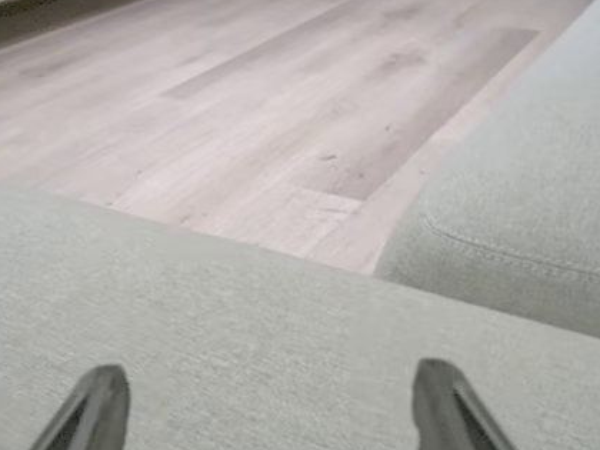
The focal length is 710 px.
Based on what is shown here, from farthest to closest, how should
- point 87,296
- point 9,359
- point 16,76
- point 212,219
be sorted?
point 16,76, point 212,219, point 87,296, point 9,359

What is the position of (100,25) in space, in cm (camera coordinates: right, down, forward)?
(-70.6, -69.6, 257.0)

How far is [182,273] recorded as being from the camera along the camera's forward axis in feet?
1.368

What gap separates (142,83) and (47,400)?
175.8 cm

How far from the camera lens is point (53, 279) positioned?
41.1 centimetres

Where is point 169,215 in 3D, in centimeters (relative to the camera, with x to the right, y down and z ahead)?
(-24.0, -1.6, 129.1)

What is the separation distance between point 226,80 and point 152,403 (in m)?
1.725

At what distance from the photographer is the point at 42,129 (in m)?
1.712

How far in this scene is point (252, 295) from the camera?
39.3 cm

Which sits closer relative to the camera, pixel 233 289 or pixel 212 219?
pixel 233 289

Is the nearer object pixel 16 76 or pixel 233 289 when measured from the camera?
pixel 233 289

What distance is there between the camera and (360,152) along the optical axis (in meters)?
1.514

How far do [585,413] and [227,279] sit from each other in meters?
0.207

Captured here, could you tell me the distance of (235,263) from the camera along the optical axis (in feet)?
1.441

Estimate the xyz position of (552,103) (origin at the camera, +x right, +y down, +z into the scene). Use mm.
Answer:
(231, -109, 687)

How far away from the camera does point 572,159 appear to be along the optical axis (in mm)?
573

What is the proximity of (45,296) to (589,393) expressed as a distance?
0.286 metres

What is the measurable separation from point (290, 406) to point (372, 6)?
2.463 m

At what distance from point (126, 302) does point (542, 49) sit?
1946 mm

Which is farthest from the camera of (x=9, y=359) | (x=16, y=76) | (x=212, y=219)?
(x=16, y=76)

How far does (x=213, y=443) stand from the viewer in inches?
10.98

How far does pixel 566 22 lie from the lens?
2.328 meters

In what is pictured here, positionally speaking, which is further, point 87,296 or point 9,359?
point 87,296
